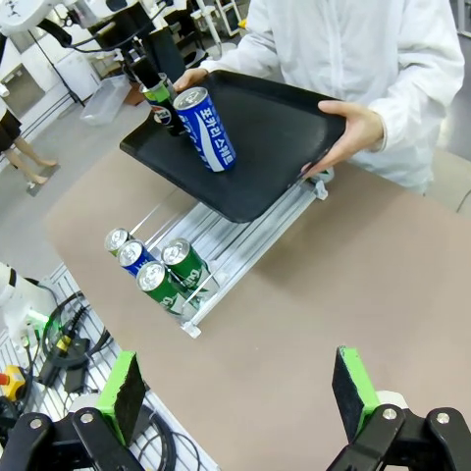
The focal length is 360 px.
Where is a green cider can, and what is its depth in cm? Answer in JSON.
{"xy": [181, 257], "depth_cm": 53.5}
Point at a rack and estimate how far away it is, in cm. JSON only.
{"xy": [231, 245], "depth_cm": 69.3}
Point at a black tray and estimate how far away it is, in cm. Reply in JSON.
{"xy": [279, 131], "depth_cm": 58.1}
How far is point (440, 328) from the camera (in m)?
0.49
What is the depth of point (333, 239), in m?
0.63
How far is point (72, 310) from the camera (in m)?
0.93
